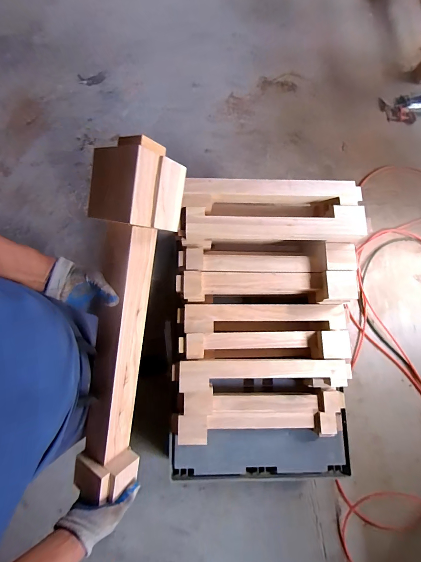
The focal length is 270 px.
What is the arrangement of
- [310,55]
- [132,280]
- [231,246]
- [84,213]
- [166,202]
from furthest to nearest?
[310,55], [84,213], [231,246], [132,280], [166,202]

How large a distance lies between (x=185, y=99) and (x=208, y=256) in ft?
4.047

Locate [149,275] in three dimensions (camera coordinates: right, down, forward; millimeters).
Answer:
(-122, -12, 526)

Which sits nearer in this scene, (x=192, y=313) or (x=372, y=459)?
(x=192, y=313)

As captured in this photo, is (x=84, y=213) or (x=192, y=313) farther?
(x=84, y=213)

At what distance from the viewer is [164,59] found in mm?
1731

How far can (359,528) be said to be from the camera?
1.195 m

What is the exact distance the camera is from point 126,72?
1717 millimetres

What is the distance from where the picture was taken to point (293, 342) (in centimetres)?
111.3

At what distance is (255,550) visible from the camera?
1.156 m

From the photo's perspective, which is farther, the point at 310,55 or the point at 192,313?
the point at 310,55

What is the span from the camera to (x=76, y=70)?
1.670m

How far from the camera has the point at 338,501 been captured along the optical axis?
4.065 feet

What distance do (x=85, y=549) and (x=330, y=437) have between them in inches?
39.77

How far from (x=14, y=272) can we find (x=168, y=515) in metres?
1.283

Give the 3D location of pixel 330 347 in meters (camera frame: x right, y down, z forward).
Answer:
(0.483, 0.267, 1.097)

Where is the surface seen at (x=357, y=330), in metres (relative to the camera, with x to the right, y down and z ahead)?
(0.777, 0.260, 1.434)

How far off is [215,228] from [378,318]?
1.041 m

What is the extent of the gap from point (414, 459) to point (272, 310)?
93.1 cm

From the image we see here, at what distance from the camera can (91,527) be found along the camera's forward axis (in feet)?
1.568

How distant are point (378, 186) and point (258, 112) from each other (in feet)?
2.803

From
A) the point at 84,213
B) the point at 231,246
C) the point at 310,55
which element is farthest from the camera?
the point at 310,55

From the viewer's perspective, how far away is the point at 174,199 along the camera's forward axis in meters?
0.454
